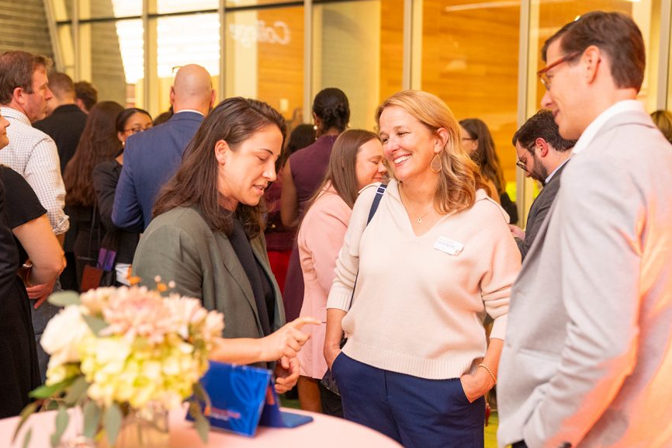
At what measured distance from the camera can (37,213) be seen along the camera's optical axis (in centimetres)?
292

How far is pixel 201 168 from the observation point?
231cm

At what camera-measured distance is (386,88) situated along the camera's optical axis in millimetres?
7914

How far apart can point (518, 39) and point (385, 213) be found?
4.90 metres

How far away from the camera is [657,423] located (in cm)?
173

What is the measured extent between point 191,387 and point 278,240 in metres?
3.45

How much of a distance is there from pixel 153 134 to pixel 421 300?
2076mm

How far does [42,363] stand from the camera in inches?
161

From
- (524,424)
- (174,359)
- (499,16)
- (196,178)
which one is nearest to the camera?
(174,359)

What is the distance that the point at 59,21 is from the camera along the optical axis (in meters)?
10.5

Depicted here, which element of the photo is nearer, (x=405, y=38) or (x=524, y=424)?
(x=524, y=424)

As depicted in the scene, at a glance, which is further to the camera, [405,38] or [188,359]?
[405,38]

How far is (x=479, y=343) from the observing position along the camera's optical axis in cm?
259

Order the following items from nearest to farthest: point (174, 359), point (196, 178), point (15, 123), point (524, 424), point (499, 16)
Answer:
point (174, 359)
point (524, 424)
point (196, 178)
point (15, 123)
point (499, 16)

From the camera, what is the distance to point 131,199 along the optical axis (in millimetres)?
4195

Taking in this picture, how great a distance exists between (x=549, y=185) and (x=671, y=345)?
1.39 meters

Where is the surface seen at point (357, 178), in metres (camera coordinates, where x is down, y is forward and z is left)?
(-0.20, 3.65, -0.09)

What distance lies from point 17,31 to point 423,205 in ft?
29.2

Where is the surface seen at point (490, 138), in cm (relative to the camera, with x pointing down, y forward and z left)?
(-53, 524, -96)

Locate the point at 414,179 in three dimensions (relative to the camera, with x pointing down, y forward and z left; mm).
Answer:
(-143, 2707, -254)

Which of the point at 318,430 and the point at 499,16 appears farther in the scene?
the point at 499,16

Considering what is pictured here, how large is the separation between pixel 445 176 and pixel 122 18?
26.9 feet

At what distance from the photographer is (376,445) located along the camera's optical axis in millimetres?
1742
